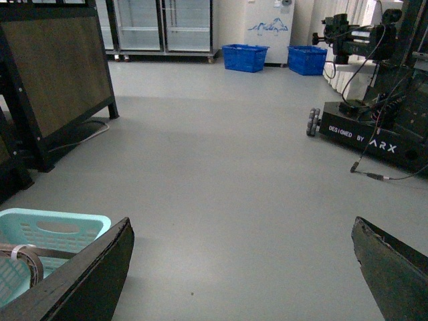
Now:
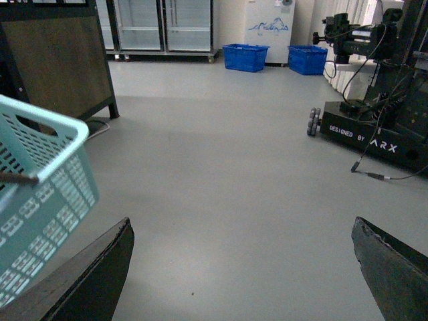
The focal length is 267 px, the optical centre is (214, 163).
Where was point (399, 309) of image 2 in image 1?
on the gripper
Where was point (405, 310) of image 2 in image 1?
on the gripper
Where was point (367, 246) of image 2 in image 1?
on the gripper
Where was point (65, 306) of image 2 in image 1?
on the gripper
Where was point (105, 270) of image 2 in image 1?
on the gripper
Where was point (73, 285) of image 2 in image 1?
on the gripper
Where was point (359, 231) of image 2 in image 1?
on the gripper
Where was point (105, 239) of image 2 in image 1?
on the gripper
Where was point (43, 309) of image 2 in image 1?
on the gripper
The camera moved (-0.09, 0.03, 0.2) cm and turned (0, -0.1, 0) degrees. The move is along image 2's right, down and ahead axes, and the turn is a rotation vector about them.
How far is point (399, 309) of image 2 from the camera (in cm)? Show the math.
In image 1: it moves with the camera, so can't triangulate
Estimated depth ≈ 7.8 cm
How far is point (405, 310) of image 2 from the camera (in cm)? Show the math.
In image 1: it moves with the camera, so can't triangulate
Estimated depth ≈ 7.6 cm
